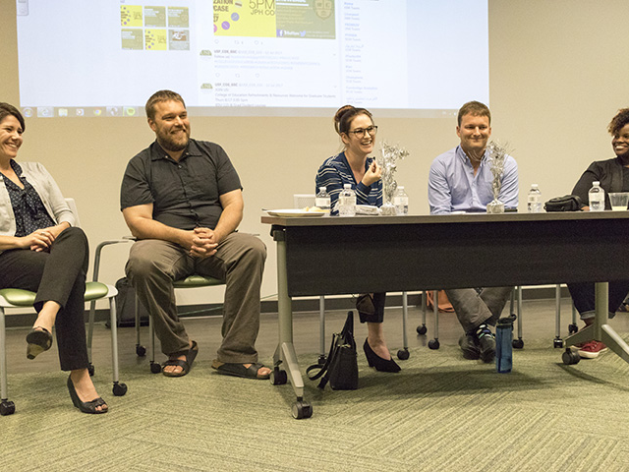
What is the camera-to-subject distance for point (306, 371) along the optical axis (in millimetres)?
2760

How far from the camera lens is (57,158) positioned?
4164mm

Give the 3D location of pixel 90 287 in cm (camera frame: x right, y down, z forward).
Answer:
(-91, 21, 250)

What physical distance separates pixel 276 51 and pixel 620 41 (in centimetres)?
286

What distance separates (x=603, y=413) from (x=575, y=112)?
3.42 metres

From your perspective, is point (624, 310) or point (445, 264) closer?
point (445, 264)

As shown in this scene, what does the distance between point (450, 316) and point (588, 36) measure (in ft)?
8.42

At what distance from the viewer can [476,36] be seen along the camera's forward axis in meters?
4.58

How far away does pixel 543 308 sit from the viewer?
14.7 feet

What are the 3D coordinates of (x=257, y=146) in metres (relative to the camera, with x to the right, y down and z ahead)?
(-0.41, -0.65, 4.40)

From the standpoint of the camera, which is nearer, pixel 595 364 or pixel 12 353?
pixel 595 364

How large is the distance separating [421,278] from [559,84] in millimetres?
3347

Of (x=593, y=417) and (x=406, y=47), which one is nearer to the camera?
(x=593, y=417)

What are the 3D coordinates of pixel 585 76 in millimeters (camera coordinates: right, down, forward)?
(2181, -1286, 4913)

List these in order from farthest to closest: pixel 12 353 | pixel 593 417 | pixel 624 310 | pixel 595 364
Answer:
pixel 624 310 > pixel 12 353 > pixel 595 364 > pixel 593 417

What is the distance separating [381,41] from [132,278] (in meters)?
2.65

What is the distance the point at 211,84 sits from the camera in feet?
13.9

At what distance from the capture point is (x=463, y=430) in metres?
1.99

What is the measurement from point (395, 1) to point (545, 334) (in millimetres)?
2539

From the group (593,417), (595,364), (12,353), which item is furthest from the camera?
(12,353)

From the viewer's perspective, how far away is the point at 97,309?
14.0ft

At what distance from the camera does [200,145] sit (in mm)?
3106

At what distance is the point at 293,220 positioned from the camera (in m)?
2.11
